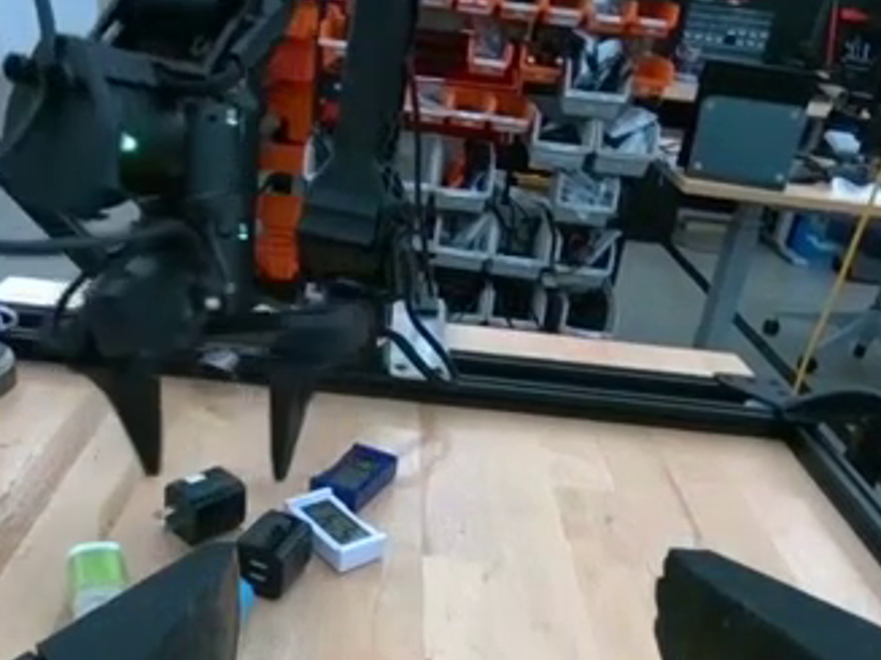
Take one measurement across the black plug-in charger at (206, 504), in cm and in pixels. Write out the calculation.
True size ≈ 4.9 cm
Endpoints: (164, 520), (242, 492)
Size in the image = √((242 - 164)² + (520 - 492)²) = 83 px
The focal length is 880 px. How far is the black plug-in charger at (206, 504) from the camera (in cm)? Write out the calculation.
Depth = focal length · true size / size in the image = 880 · 4.9 / 83 = 52.0 cm
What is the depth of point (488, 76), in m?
2.17
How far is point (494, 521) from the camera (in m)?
0.57
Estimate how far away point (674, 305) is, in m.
3.41
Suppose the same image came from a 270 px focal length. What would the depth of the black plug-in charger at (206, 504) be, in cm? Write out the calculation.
Depth = focal length · true size / size in the image = 270 · 4.9 / 83 = 15.9 cm
